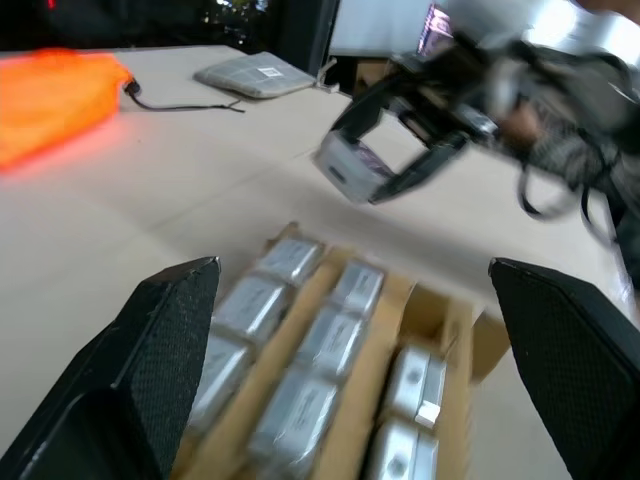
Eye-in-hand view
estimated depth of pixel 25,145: 32.0 cm
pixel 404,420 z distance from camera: 17.6 cm
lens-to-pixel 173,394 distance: 7.1 cm
